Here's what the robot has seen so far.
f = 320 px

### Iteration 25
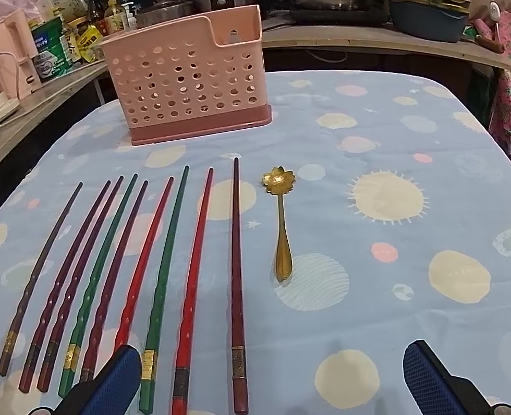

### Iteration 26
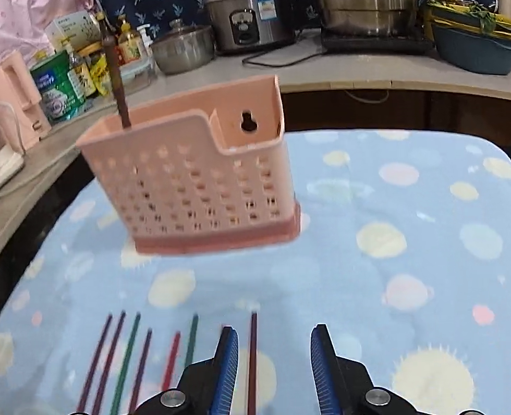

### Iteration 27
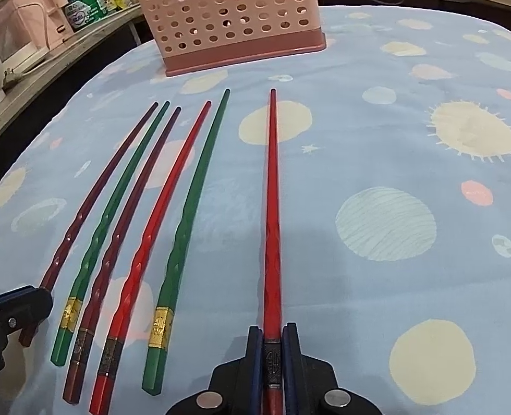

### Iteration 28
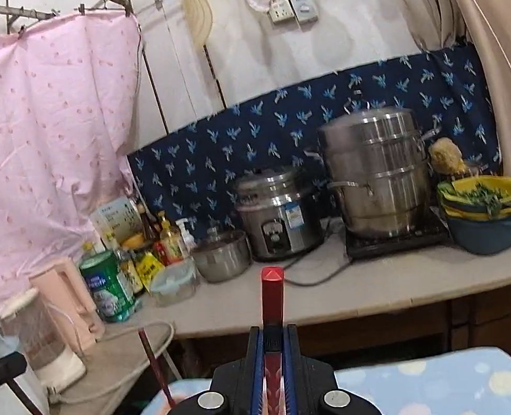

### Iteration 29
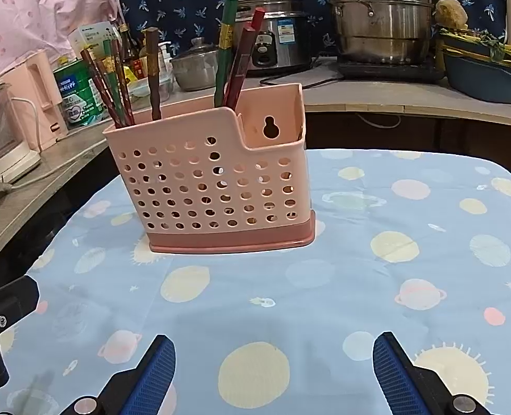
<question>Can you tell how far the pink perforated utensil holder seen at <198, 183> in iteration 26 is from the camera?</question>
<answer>Maybe 27.6 cm.</answer>
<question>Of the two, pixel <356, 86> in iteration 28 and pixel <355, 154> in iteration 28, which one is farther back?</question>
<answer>Pixel <356, 86> in iteration 28 is farther.</answer>
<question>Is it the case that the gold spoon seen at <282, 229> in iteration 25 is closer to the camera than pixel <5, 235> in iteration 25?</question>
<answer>yes</answer>
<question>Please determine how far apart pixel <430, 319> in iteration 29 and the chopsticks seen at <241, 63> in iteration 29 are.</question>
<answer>Close to 23.8 cm.</answer>
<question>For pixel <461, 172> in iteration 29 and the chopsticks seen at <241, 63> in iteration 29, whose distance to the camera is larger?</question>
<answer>Pixel <461, 172> in iteration 29, it's more distant.</answer>
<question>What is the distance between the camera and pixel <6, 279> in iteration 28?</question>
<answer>Close to 68.6 cm.</answer>
